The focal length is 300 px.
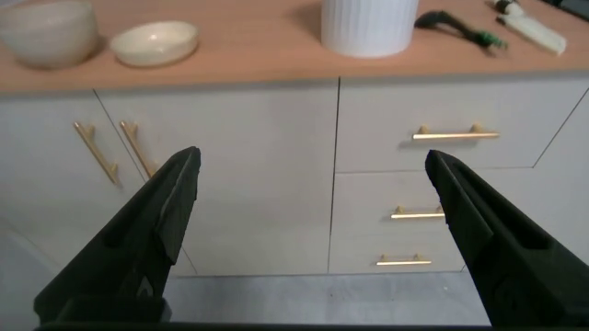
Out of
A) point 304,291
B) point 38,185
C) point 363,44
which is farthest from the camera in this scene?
point 304,291

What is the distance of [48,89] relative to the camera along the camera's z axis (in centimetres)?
42.4

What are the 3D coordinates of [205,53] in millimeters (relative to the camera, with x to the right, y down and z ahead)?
(-127, -162, 443)

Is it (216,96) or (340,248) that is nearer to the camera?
(216,96)

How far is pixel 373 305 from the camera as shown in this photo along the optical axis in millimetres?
871

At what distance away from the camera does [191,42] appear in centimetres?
43.9

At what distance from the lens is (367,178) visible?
1.882 ft

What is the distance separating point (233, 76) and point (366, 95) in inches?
7.64

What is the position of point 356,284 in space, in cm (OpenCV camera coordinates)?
(19.2, 36.2, 90.4)

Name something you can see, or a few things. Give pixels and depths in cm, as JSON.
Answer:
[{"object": "drawers", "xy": [479, 110], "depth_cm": 46.7}]

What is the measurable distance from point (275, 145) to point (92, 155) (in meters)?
0.331

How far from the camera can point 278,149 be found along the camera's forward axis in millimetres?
523

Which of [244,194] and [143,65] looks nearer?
[143,65]

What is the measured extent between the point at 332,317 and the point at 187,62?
0.784m

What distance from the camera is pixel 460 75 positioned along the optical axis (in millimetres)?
422

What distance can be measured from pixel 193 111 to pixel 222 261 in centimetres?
49.2

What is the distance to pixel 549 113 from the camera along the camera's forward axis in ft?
1.548

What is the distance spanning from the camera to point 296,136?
503 mm
